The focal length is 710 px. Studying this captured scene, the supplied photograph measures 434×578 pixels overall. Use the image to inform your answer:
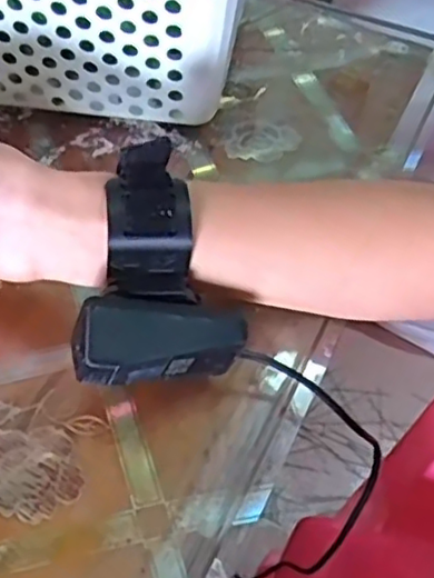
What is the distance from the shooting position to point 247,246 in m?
0.305

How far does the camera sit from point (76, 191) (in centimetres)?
28.5

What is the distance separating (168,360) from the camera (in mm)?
289

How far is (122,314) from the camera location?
0.937 feet

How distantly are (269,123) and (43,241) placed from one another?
180mm

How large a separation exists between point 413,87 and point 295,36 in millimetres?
80

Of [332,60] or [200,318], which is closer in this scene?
[200,318]

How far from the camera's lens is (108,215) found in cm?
28.8

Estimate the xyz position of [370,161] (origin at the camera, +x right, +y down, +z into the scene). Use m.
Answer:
(0.084, -0.072, 0.406)

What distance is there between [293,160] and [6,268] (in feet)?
0.600

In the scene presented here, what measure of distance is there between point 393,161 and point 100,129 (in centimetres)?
16.7

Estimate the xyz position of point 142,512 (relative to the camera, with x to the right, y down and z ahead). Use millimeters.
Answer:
(-32, 93, 296)

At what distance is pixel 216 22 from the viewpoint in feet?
1.087

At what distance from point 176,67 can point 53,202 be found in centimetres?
11.7

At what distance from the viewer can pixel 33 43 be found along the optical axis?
35.3cm

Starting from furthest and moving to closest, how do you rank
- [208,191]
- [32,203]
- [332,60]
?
[332,60]
[208,191]
[32,203]

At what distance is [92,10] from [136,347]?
16.4 cm

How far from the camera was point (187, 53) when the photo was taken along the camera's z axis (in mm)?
347

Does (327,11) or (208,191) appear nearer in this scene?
(208,191)

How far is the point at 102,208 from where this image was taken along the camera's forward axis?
0.943 feet

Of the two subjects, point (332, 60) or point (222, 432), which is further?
point (332, 60)

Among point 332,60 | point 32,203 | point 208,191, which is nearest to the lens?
point 32,203

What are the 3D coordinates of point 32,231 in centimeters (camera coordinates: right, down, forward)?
(-7.7, -2.4, 28.4)
